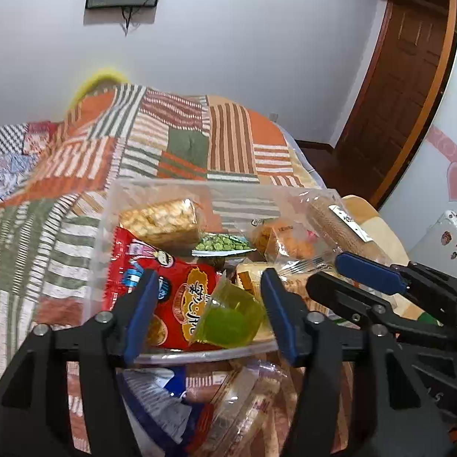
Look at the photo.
Question: I'd like to know which is nearer the camera: the red snack bag at <186, 285> or the green pea packet at <213, 244>. Reply in plain English.
Answer: The closer one is the red snack bag.

Question: How long would the green pea packet at <213, 244> be if I held it up to a ruler? Reply in plain English.
Answer: I'd put the green pea packet at <213, 244> at 5.0cm.

